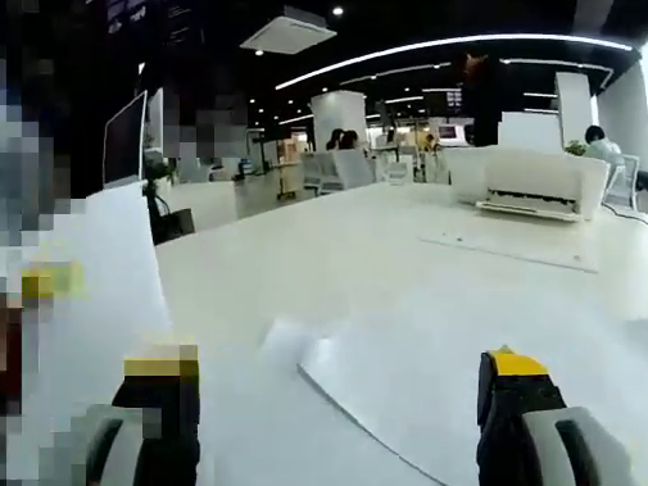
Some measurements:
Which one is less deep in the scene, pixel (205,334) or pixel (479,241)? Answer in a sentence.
Comparing how far pixel (205,334) and pixel (479,241) are from the camera, the nearer is pixel (205,334).
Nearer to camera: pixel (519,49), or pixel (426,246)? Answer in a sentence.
Comparing pixel (519,49) and pixel (426,246), the smaller distance from the camera belongs to pixel (426,246).
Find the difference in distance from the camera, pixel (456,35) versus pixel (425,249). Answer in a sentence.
In this image, pixel (456,35) is behind pixel (425,249) by roughly 229.7 centimeters.
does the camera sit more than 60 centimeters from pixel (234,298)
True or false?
false
